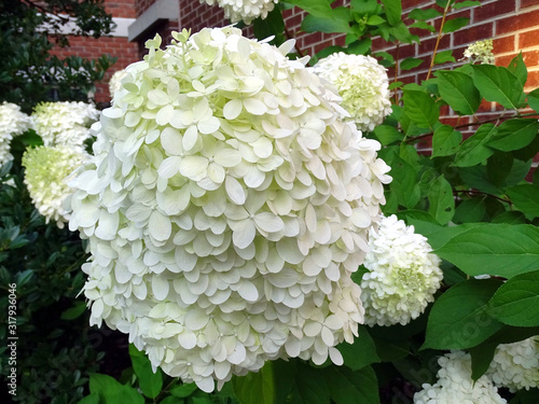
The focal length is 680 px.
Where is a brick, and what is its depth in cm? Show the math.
Pixel: (472, 33)
Endpoints: (453, 40), (492, 28)
Size in the image = √((492 − 453)² + (40 − 28)²) = 41 px
Physical size ≈ 17.0 cm
Depth = focal length × physical size ÷ size in the image = 680 × 17.0 ÷ 41 = 282.0 cm
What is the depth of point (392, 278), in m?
1.367
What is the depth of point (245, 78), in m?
0.996
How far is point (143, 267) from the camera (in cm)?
102.4
